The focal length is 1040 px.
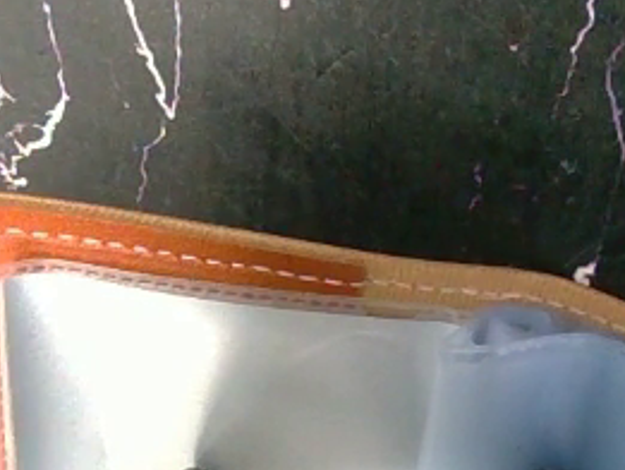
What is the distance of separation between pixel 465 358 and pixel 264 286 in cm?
2.8

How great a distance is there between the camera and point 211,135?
0.152 meters

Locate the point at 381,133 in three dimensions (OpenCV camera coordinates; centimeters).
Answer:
(0.9, -1.3, 13.9)

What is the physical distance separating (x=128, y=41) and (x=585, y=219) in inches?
2.68

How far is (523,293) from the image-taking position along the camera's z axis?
13.6 centimetres

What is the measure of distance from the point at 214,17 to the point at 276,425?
0.181ft

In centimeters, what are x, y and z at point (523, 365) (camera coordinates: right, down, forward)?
(2.8, 1.7, 13.5)

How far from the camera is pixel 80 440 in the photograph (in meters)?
0.140

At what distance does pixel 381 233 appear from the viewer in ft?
0.476

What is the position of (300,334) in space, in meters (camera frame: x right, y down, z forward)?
(-0.001, 0.013, 0.138)

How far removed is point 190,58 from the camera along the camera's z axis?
0.486 ft

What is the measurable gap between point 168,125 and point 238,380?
1.55 inches

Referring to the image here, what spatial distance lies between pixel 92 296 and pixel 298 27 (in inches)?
1.69

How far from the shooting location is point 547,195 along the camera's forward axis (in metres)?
0.131

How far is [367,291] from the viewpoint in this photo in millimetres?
139

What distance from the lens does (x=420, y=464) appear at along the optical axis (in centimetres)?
14.8

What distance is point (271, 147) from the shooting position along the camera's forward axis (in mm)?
148
